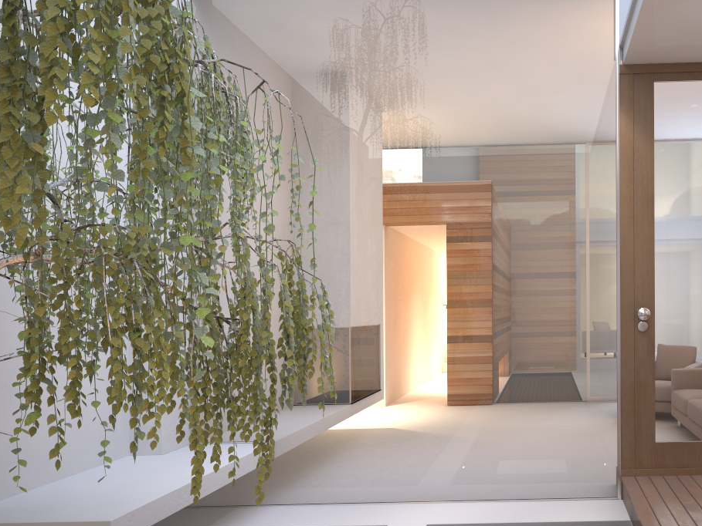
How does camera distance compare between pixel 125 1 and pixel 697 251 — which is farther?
pixel 697 251

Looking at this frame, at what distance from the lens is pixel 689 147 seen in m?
3.54

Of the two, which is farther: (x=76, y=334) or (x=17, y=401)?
(x=17, y=401)

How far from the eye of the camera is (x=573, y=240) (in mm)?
3700

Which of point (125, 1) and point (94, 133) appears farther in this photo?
point (94, 133)

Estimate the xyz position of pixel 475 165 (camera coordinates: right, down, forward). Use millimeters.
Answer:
(714, -591, 3907)

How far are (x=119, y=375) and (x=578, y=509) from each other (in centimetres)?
274

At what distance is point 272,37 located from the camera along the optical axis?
432 cm

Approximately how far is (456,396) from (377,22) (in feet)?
7.57

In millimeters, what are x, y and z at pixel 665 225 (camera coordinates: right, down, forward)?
(1807, -243, 3551)

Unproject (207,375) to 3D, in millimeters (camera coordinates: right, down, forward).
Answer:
(-384, 319, 1989)

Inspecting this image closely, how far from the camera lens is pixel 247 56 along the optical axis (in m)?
4.35

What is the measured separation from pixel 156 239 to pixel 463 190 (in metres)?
2.36

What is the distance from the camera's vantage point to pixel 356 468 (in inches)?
157

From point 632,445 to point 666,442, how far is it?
0.21 meters

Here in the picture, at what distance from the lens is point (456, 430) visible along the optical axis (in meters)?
3.82

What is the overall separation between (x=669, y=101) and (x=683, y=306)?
1.23 m

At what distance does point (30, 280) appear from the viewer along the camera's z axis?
174 cm

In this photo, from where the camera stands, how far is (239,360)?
6.76 feet

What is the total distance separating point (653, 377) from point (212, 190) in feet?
9.14

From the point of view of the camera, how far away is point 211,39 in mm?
4427

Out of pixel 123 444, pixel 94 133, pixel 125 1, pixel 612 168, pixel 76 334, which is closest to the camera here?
pixel 125 1

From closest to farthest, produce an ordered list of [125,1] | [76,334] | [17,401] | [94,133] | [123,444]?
[125,1] < [94,133] < [76,334] < [17,401] < [123,444]
